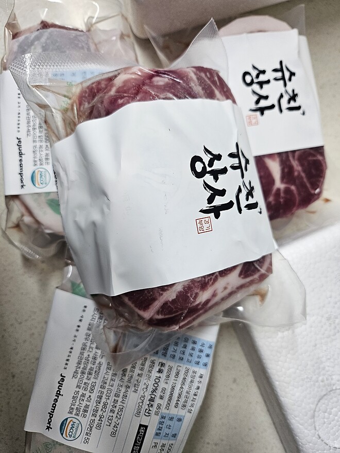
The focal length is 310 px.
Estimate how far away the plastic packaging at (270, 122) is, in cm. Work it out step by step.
Endpoints: (233, 20), (282, 246)
True size: about 20.3 cm
Size in pixels = sqrt((282 - 233)^2 + (246 - 20)^2) = 231 px
Depth = focal length * true size / size in pixels = 310 * 20.3 / 231 = 27.2 cm
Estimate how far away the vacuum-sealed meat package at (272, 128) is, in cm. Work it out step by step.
Endpoints: (241, 17), (275, 232)
True size: about 19.2 cm
Size in pixels = sqrt((275 - 241)^2 + (232 - 17)^2) = 218 px
Depth = focal length * true size / size in pixels = 310 * 19.2 / 218 = 27.3 cm
